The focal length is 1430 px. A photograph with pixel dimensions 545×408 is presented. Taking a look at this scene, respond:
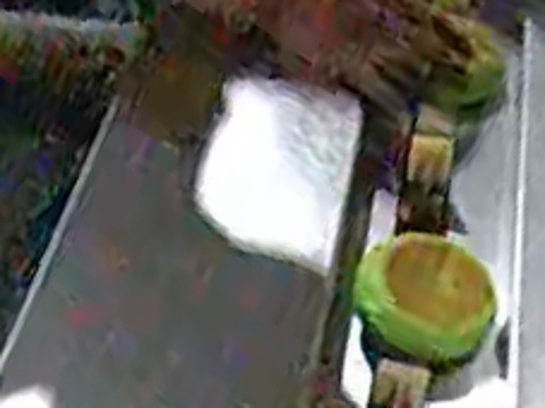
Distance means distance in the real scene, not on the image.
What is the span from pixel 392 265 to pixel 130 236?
16.5 cm

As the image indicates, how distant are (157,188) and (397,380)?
19.5 centimetres

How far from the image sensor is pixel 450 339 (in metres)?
0.902

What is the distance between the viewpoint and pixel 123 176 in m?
0.891

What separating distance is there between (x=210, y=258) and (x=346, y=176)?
0.389ft

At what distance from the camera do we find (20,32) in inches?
34.45

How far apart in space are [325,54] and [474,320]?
0.237 metres

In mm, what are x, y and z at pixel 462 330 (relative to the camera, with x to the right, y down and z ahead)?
(118, 79, 898)

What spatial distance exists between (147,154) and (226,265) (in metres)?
0.085

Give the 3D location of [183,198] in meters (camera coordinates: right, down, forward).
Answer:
(-0.056, -0.004, 0.900)

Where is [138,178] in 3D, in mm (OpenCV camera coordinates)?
(-84, -16, 895)

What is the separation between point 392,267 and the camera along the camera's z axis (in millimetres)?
900

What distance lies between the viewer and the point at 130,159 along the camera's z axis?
892 mm

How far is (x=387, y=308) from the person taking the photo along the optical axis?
90.6 cm

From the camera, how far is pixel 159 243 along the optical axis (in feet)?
2.933

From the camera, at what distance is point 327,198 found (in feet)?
3.067

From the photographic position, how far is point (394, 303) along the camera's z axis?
0.906 meters

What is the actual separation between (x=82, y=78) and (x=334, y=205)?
186 millimetres
